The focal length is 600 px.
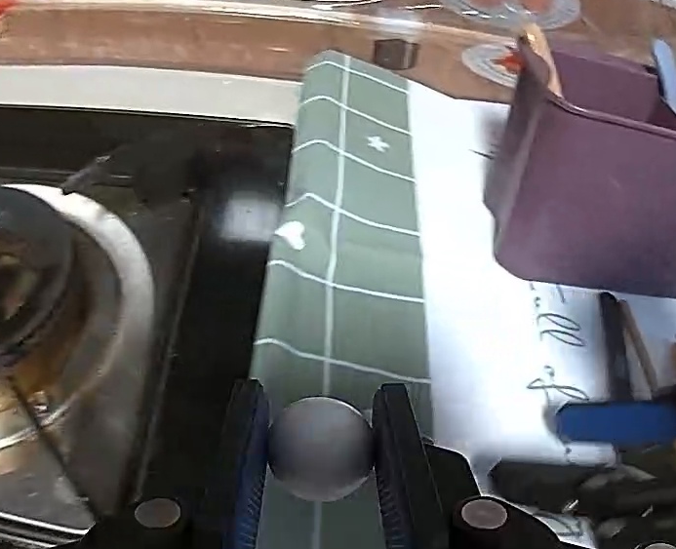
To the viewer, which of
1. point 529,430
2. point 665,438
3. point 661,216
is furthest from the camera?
point 661,216

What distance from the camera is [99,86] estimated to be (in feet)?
1.34

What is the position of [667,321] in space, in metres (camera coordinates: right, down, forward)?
(0.194, 0.030, 0.316)

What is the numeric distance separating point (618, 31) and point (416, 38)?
0.17 metres

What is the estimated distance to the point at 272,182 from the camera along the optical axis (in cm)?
34.6

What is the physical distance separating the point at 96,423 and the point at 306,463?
139 millimetres

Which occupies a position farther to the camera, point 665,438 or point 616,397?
point 616,397

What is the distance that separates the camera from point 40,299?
0.741 ft

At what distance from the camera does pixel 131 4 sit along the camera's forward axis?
403mm

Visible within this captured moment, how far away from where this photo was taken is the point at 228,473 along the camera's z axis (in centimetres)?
9.3

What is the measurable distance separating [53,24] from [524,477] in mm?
444

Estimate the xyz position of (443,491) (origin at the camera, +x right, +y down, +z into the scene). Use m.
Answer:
(0.017, 0.035, 0.092)

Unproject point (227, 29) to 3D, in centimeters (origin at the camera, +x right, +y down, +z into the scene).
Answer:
(-8.2, -18.2, 41.7)

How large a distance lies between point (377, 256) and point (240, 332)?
0.282 feet

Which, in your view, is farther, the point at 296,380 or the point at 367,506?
the point at 296,380

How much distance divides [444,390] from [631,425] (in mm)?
86

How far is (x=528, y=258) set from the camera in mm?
313

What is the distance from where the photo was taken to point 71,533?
0.616 feet

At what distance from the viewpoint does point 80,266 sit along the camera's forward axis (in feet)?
0.84

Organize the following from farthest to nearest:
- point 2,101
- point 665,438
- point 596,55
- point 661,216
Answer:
point 2,101 > point 596,55 > point 661,216 > point 665,438

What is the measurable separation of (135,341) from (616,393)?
0.761 feet

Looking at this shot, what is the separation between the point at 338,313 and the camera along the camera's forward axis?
0.28 metres

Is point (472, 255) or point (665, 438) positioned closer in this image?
point (665, 438)
